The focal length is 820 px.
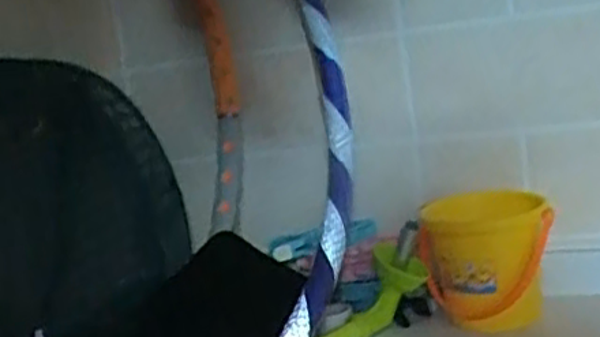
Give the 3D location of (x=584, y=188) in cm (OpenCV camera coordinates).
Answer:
(37.7, 2.7, 107.0)

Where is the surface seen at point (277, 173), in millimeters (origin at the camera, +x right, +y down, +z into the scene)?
(-34, 8, 1244)

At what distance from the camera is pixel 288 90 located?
1241mm

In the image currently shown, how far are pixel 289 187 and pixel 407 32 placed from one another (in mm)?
304

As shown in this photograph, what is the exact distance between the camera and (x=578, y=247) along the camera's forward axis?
1062 millimetres

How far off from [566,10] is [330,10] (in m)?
0.311

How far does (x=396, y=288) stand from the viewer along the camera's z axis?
107.6 cm

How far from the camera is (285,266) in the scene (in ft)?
3.738

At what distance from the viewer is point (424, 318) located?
1120 millimetres

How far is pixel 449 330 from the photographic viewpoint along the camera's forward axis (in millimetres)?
1094

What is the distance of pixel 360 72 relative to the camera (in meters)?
1.097

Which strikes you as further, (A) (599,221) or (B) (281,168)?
(B) (281,168)

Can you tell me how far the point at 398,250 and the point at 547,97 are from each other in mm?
283

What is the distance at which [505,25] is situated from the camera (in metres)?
1.080

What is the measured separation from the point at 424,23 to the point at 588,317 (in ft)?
1.464

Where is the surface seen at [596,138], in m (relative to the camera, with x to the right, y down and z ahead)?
(0.388, -0.039, 1.057)

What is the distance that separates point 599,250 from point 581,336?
11.6 centimetres

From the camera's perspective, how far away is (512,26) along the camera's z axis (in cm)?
107.7

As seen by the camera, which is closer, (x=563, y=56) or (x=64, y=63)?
(x=563, y=56)

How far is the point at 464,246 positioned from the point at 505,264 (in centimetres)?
5.4
